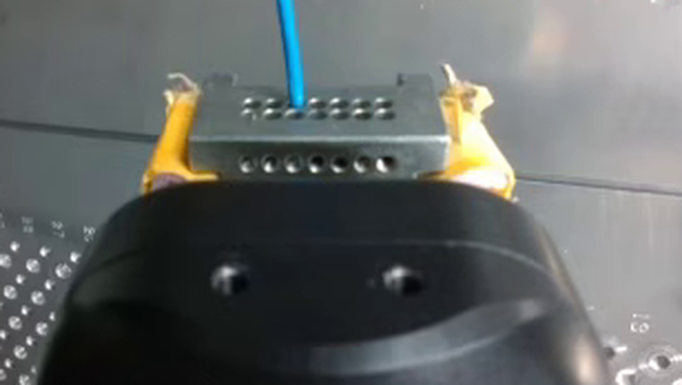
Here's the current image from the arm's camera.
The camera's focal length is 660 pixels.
The estimated depth of the surface at (x=315, y=167) from the camera is 121 mm.
In this image, the depth of the surface at (x=21, y=147) is roughly 334 mm.
The distance from the surface at (x=315, y=167) to the surface at (x=21, y=147) is 268 mm.
In this image, the surface at (x=67, y=222) is behind the surface at (x=554, y=107) by roughly 90 mm.
Looking through the camera, the surface at (x=645, y=63) is about 238 mm away.
Measured from the camera, the surface at (x=534, y=105) is 253 mm away.
The distance between the lens and the surface at (x=344, y=29) is 265 mm.
